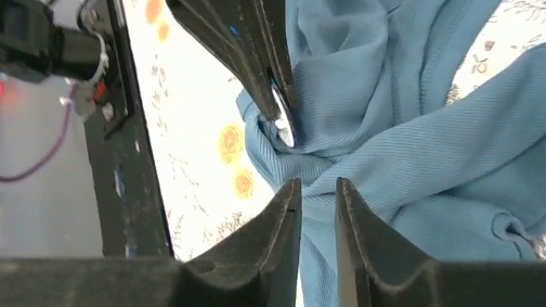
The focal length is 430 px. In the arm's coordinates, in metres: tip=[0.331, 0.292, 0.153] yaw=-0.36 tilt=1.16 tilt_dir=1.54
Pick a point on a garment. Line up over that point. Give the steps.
Garment: at (471, 176)
Spot straight below the gripper: (444, 197)
Gap right in the picture ≈ 0.016 m
Gap up in the picture ≈ 0.011 m
Picture right, in the arm's axes = (cos(yaw), sin(yaw)) = (cos(-0.36), sin(-0.36)) = (0.936, -0.352)
Picture up, in the arm's axes = (-sin(yaw), cos(yaw)) = (0.352, 0.936)
Move = gap right × picture right + gap up × picture up = 0.016 × (0.936, -0.352) + 0.011 × (0.352, 0.936) = (0.019, 0.005) m
Target = tip + move = (0.331, 0.292) + (0.019, 0.005) = (0.350, 0.297) m
Length of the move = √(0.019² + 0.005²) = 0.01965 m
Lined up to begin with (within 0.02 m)? 0.01965 < 0.02, so yes
